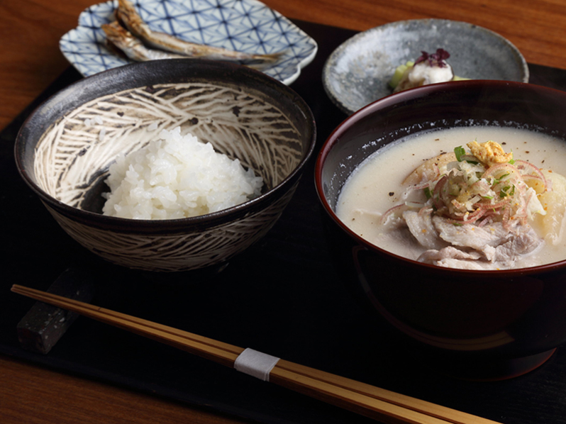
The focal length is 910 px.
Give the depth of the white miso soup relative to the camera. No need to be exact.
36 centimetres.

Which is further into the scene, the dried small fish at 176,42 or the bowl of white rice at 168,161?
The dried small fish.

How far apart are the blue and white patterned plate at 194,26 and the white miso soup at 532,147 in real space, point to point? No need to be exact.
27 centimetres.

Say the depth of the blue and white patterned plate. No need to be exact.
56 centimetres.

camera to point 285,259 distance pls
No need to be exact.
39 centimetres.

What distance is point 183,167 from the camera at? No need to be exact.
40 centimetres.

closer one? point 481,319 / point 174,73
Point 481,319.

